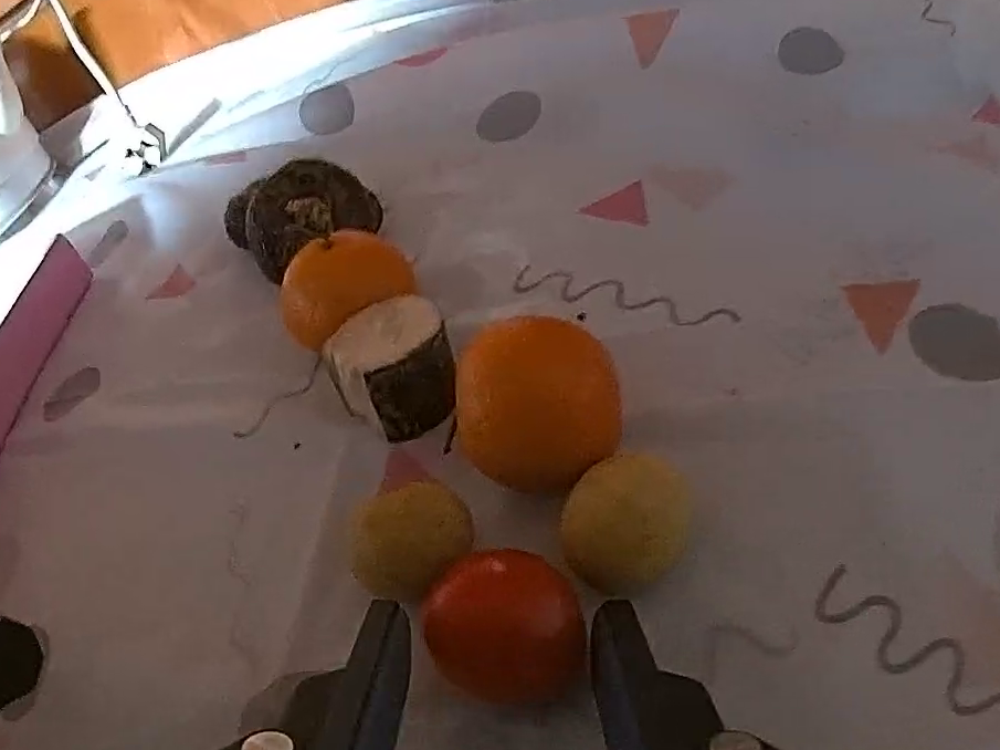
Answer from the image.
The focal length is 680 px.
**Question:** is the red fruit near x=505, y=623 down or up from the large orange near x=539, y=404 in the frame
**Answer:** down

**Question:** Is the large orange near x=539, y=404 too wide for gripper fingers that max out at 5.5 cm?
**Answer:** no

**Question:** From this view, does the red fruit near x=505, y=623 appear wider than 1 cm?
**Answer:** yes

